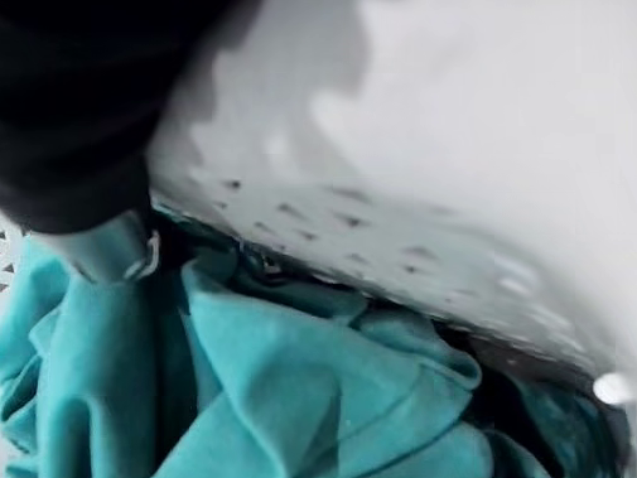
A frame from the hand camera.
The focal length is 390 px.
The camera is separated from the spot at pixel (280, 474) by 0.080m.
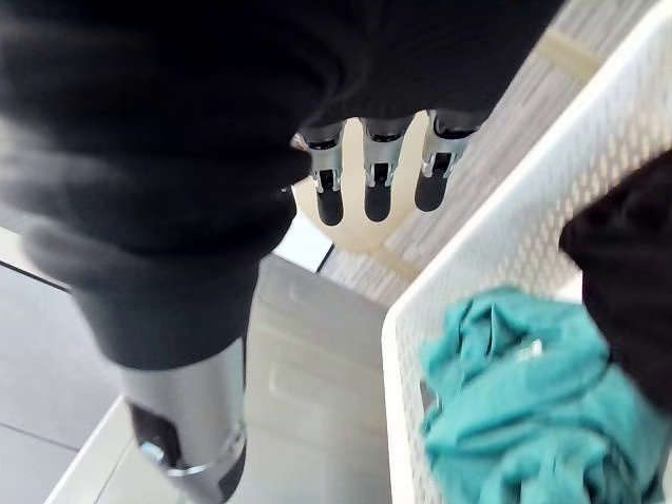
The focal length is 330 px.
The camera is separated from the spot at pixel (452, 140) by 0.139m.
